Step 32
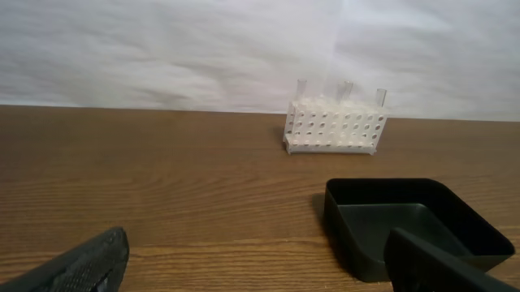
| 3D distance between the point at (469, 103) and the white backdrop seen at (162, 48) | 814 millimeters |
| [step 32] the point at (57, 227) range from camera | 301 millimeters |
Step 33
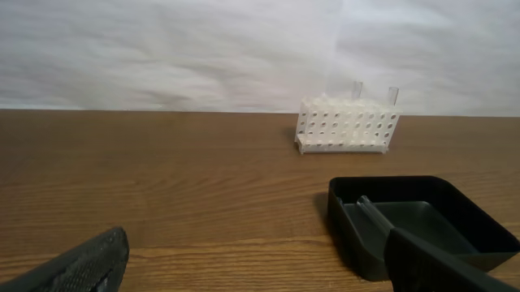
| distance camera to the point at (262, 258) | 292 millimeters |
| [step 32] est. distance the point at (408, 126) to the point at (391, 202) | 374 millimeters |
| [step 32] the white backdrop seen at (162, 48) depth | 549 millimeters |
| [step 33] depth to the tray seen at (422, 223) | 356 millimeters |
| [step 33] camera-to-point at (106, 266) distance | 85 millimeters |
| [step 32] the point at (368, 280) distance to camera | 274 millimeters |
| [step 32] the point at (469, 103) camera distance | 726 millimeters |
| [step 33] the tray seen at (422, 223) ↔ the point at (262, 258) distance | 232 millimeters |
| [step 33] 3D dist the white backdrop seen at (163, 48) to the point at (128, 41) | 69 millimeters |
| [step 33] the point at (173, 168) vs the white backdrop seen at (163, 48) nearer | The point at (173, 168) |
